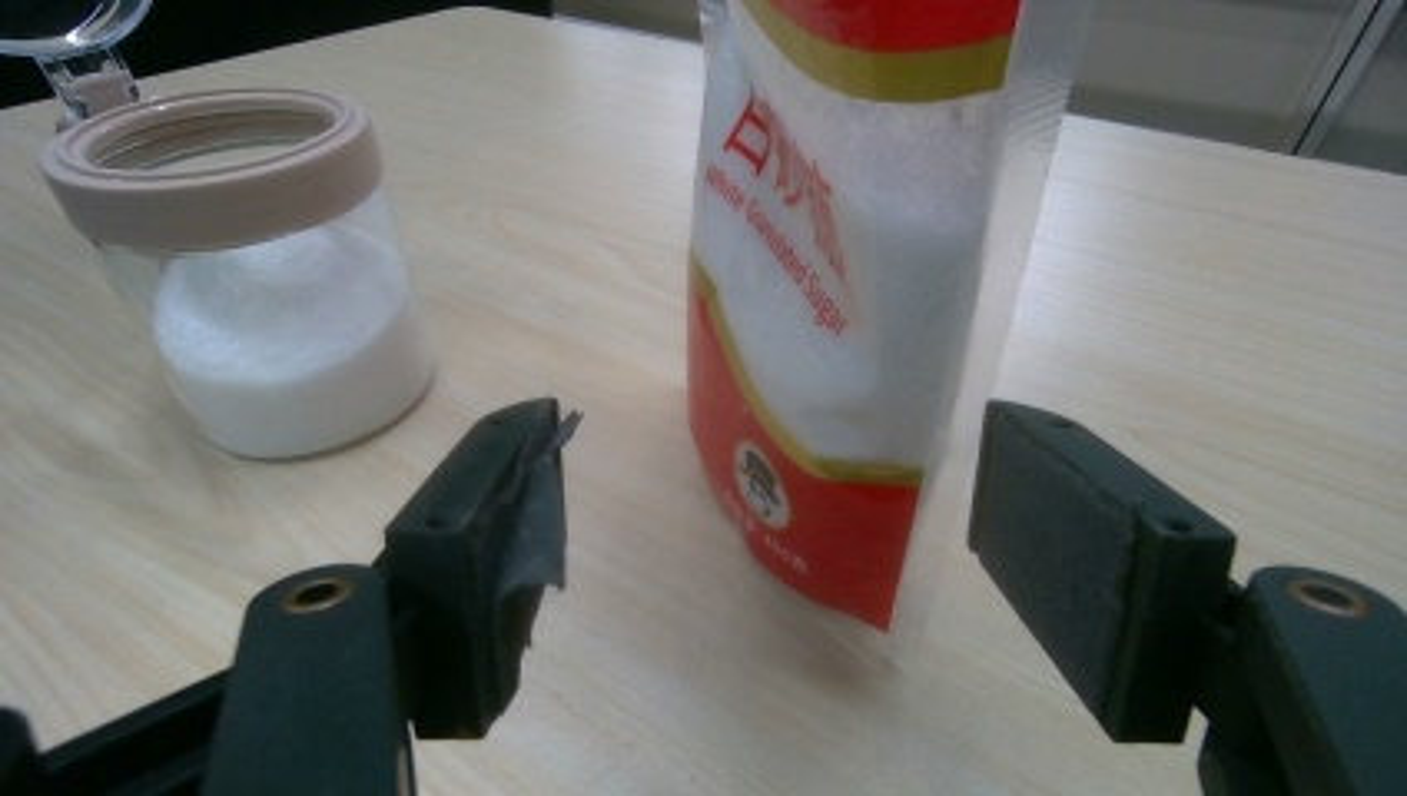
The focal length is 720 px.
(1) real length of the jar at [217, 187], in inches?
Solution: Estimated 4.4 in.
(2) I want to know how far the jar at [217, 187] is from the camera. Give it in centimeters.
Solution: Its depth is about 17.1 cm.
